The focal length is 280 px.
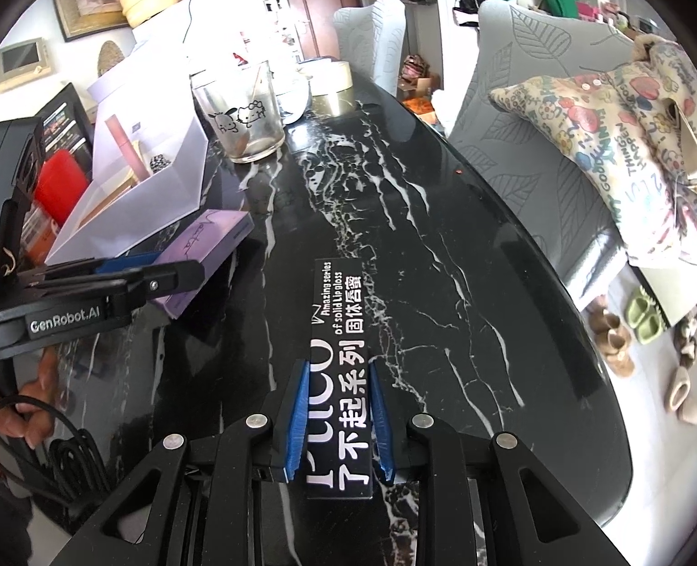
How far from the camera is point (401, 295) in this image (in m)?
0.16

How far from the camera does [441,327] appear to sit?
5.52 inches

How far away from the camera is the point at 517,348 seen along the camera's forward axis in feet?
0.41

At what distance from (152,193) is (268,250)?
0.488 ft

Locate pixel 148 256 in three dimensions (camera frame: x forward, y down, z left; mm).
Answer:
(168, -21, 147)

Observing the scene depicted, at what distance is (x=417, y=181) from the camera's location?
0.22 m

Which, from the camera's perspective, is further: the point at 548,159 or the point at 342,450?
the point at 548,159

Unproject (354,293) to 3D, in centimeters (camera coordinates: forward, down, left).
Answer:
(13.6, 0.5, -0.3)

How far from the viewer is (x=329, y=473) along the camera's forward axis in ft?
0.27

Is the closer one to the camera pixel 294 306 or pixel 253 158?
pixel 294 306

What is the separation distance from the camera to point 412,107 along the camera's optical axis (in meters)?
1.66

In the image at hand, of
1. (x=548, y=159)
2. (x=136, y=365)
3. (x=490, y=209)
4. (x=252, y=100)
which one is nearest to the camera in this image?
(x=136, y=365)

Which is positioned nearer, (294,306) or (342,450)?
(342,450)

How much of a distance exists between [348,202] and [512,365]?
16.1 cm

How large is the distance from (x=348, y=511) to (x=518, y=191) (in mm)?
401

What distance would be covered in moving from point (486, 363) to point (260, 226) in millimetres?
185

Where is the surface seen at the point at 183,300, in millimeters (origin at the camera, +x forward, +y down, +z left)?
(154, 11, 104)

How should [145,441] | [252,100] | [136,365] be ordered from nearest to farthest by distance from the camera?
1. [145,441]
2. [136,365]
3. [252,100]

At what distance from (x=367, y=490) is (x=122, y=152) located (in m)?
0.37

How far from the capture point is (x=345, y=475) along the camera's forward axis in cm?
8.2

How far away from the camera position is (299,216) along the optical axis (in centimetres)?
21.0

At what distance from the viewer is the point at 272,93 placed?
24.0 centimetres

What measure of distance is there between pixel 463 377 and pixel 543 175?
314 millimetres
